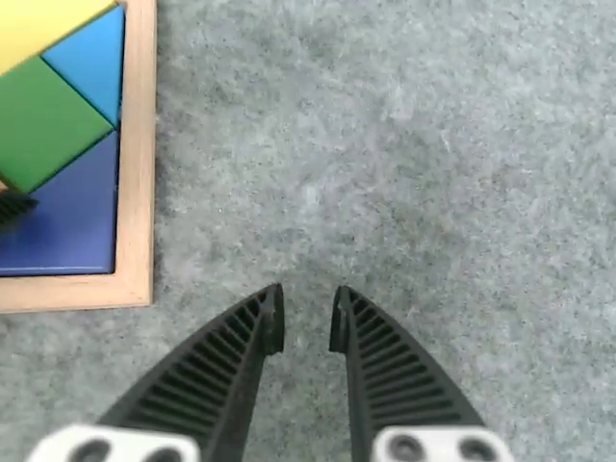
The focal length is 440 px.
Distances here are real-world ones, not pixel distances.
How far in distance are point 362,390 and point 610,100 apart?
0.203m

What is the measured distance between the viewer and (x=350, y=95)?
182mm

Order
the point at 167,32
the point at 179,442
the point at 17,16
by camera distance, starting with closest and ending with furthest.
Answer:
the point at 179,442
the point at 17,16
the point at 167,32

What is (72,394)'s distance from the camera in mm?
135

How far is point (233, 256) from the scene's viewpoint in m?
0.156

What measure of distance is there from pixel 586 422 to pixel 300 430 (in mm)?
114

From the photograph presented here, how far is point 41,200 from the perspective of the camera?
0.460 feet

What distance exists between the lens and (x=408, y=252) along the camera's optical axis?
0.559ft

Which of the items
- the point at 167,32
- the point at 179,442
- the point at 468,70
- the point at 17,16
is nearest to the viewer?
the point at 179,442

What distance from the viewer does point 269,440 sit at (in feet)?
0.464

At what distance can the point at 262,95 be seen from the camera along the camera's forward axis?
175 millimetres

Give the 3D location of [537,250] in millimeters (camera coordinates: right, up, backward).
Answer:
(98, -10, -184)

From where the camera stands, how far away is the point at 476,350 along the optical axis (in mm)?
167

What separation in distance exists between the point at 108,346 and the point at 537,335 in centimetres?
15.9

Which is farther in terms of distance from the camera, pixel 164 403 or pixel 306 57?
pixel 306 57

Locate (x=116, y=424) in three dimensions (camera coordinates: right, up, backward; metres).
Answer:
(-0.032, -0.034, -0.076)

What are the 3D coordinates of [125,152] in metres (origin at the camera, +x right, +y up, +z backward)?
(-0.061, 0.025, -0.151)

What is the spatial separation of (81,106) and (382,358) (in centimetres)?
12.6

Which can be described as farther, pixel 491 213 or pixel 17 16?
pixel 491 213

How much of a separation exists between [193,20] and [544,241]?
17.0cm

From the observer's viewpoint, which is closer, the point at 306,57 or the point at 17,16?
the point at 17,16

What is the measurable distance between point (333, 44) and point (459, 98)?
0.197 feet

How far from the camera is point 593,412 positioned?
0.562ft
